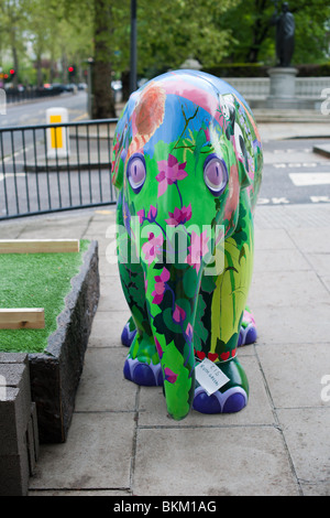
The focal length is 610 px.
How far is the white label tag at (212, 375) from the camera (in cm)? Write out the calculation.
Endpoints: (198, 363), (220, 388)
True size ≈ 18.4 cm
Apparent size = √((220 - 198)² + (388 - 363)²) = 33 px
Distance = focal length · true size / apparent size = 610 · 18.4 / 33 = 340.1 cm
